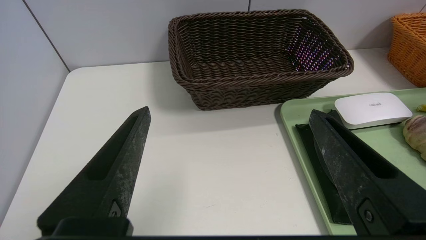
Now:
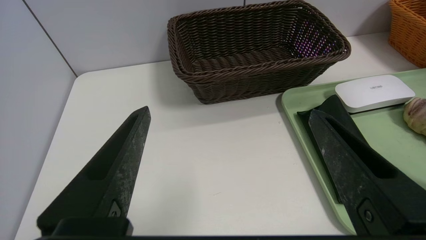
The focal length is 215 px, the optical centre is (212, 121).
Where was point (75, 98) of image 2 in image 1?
[66, 95]
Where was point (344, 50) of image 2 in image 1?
[347, 66]
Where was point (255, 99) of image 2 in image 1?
[253, 108]
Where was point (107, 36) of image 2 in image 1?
[104, 32]
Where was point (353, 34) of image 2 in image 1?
[354, 47]
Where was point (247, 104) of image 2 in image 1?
[246, 113]
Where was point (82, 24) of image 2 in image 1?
[78, 18]
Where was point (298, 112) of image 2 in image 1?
[296, 125]
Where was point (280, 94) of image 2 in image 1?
[279, 104]
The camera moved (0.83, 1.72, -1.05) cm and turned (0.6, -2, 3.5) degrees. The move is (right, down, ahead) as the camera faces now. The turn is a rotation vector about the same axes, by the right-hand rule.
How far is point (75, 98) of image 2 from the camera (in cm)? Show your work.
Same point in image 1: (66, 95)
Lens distortion: small
Without the rotation = (66, 95) rotated by (-0.6, 2, -3.5) degrees = (76, 106)
Shift in y = 106 - 98 = 8 px, too small to triangulate
Depth ~ 45.1 cm
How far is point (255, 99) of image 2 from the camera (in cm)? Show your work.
Same point in image 1: (253, 108)
Lens distortion: small
Without the rotation = (253, 108) rotated by (-0.6, 2, -3.5) degrees = (260, 107)
Shift in y = 107 - 99 = 8 px, too small to triangulate
Depth ~ 42.2 cm
